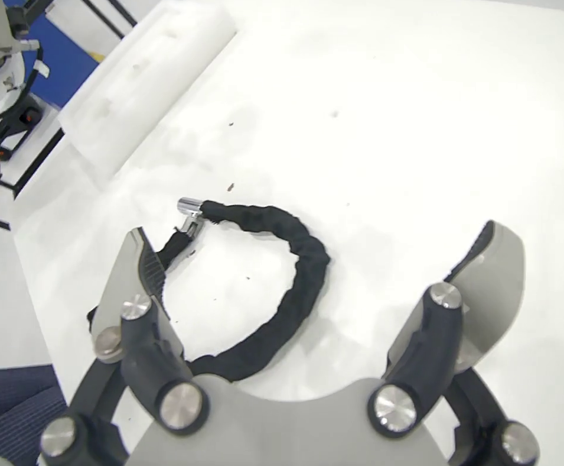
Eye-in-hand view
distance camera the white foam block at (150, 78) ~39.7 cm
am i right that the surface at (505, 115) is further from camera than the surface at (546, 368) Yes
How much farther into the scene does the surface at (80, 65) lie than the surface at (161, 55)? ~127.0 cm
Check whether the distance from the camera to the surface at (201, 281) exceeds 54 cm. No
Depth to the surface at (487, 105), please. ~21.9 cm
Depth estimate for the surface at (368, 25), please. ~30.9 cm
